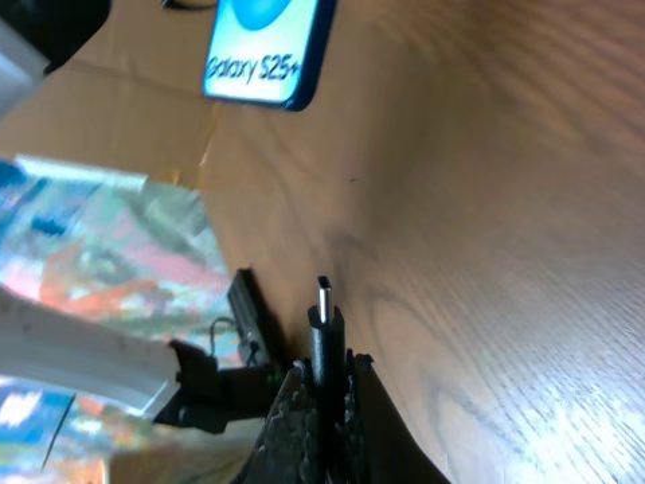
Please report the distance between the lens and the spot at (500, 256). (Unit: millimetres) 328
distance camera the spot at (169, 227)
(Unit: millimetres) 1031
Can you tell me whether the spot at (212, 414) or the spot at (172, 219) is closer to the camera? spot at (212, 414)
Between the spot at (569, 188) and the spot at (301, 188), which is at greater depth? spot at (301, 188)
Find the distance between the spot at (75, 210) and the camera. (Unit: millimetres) 919
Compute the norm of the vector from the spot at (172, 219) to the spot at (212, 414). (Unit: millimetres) 650
